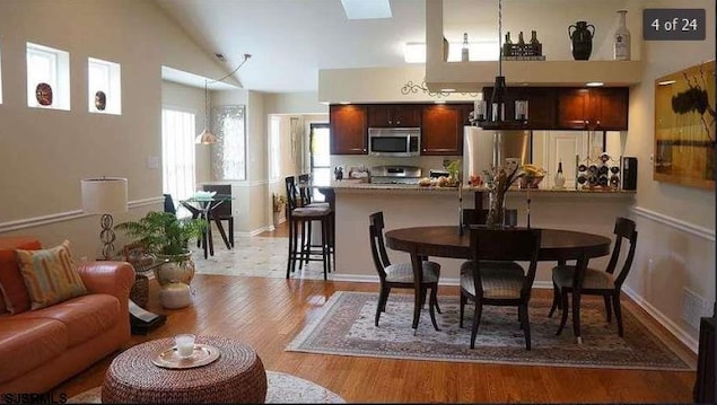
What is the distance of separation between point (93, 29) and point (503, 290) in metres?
4.17

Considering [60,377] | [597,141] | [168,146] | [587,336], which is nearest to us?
[60,377]

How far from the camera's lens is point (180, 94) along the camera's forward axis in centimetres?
831

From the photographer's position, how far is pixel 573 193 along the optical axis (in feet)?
18.3

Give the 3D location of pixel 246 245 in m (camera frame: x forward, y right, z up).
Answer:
(8.51, -1.60, -0.62)

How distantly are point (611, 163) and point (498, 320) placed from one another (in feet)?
8.35

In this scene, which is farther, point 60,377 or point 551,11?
point 551,11

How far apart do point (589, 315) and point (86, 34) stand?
4.87 m

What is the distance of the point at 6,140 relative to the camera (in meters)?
4.22

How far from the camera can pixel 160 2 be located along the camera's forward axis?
6.38 metres

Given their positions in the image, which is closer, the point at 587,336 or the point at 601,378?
the point at 601,378

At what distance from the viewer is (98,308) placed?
3545mm

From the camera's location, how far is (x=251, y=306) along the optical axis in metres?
5.11

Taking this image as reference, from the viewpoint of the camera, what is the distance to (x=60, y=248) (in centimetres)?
373

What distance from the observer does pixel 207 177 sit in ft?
30.4

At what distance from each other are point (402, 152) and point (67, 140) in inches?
175

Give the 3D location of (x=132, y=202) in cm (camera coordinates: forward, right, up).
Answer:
(595, -226, 0)

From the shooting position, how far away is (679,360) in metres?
3.74

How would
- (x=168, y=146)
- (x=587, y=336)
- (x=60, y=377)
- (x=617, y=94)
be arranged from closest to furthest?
(x=60, y=377), (x=587, y=336), (x=617, y=94), (x=168, y=146)

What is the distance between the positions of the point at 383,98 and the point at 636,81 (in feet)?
11.5

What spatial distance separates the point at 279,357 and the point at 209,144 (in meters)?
6.05

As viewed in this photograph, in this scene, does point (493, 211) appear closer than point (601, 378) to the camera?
No

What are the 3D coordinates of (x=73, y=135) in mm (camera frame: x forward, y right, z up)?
(5002, -2397, 561)
